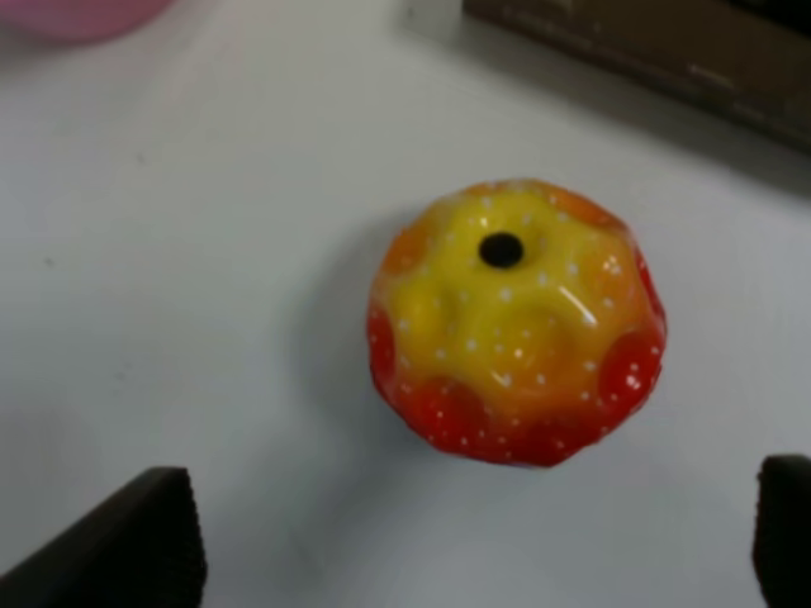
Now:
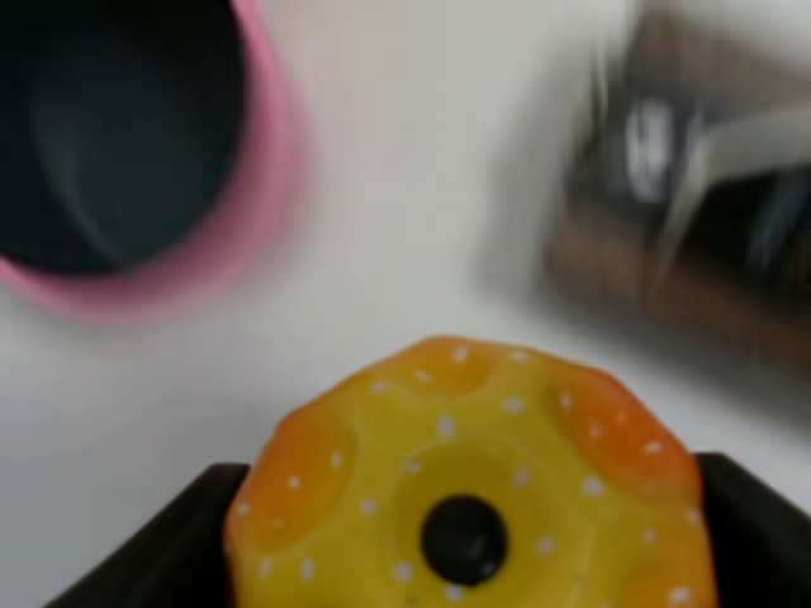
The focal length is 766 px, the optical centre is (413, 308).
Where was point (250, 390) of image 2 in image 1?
[198, 141]
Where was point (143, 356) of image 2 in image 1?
[81, 102]
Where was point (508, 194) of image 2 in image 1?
out of view
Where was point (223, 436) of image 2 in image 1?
[171, 190]
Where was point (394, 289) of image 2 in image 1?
[351, 29]
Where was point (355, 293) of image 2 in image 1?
[309, 33]
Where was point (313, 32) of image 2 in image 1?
out of view
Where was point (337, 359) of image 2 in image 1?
[291, 106]
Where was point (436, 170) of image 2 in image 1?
out of view
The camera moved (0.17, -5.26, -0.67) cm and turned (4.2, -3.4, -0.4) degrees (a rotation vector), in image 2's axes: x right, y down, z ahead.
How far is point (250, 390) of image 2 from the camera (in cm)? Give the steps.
In image 1: (198, 141)
Lens distortion: small
Corrected for the turn = (198, 141) rotated by (-4.2, 3.4, 0.4) degrees = (250, 200)
Parallax in y = 200 - 390 = -190 px
Pixels from centre = 200 - 308 = -108 px
Depth = (focal length · move down - pixels from centre · move ahead) / parallax = (766 · (-5.26) - (-108) · (-0.67)) / (-190) = (-4029.16 - 72.36) / (-190) = -4101.52 / (-190) = 21.6 cm
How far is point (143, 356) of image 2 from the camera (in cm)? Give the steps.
In image 1: (81, 102)
Lens distortion: small
Corrected for the turn = (81, 102) rotated by (-4.2, 3.4, 0.4) degrees = (140, 163)
Parallax in y = 163 - 356 = -193 px
Pixels from centre = 163 - 308 = -145 px
Depth = (focal length · move down - pixels from centre · move ahead) / parallax = (766 · (-5.26) - (-145) · (-0.67)) / (-193) = (-4029.16 - 97.15) / (-193) = -4126.31 / (-193) = 21.4 cm
